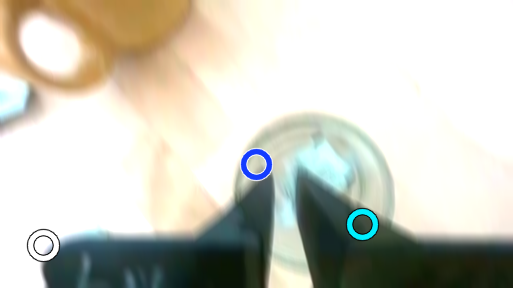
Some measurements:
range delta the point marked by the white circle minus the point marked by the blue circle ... 6 cm
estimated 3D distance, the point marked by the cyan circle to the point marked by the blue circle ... 7 cm
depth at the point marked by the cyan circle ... 6 cm
